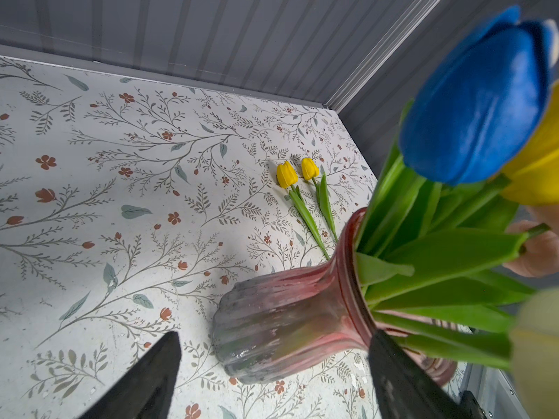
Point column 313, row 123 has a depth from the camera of 627 mm.
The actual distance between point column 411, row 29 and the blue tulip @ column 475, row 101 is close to 741 mm.
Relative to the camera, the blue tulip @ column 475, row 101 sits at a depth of 62 mm.
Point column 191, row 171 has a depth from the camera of 349 mm.
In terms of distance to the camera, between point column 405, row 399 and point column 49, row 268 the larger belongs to point column 49, row 268.
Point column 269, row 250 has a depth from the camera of 367 mm.
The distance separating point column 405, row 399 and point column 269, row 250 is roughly 300 mm.
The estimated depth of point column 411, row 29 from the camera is 609 mm.
